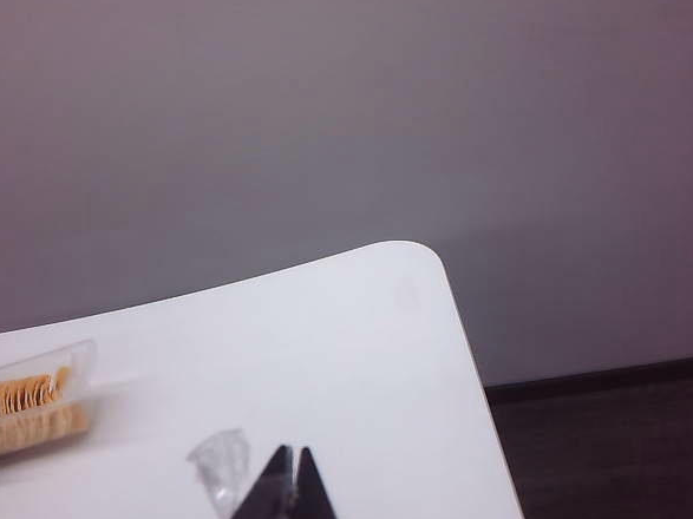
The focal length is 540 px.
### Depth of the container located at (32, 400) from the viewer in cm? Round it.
About 37 centimetres.

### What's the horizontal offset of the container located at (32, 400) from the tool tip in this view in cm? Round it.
21 centimetres to the left.

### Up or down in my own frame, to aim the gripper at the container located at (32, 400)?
Down.

